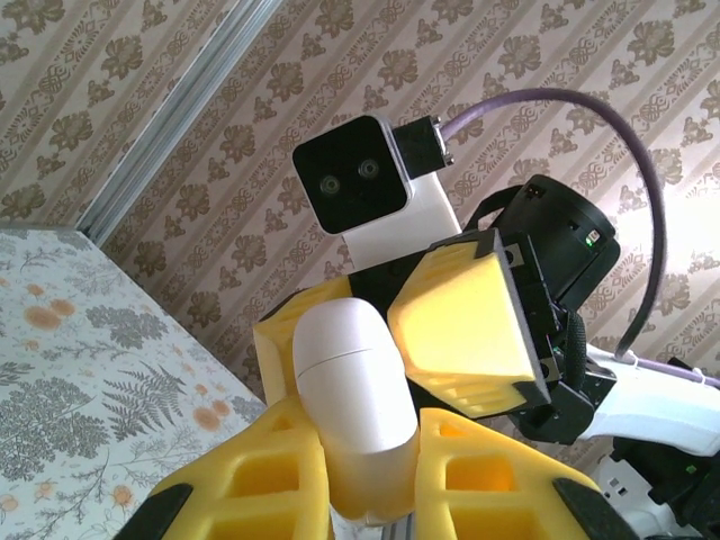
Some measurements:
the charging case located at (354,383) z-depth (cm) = 7.6
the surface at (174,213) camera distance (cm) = 80.1
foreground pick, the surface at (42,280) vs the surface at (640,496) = surface at (640,496)
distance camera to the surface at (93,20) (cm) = 55.4
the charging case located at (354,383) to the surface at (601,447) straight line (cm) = 80.1
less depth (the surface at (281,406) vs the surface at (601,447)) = surface at (281,406)
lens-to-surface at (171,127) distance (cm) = 77.0
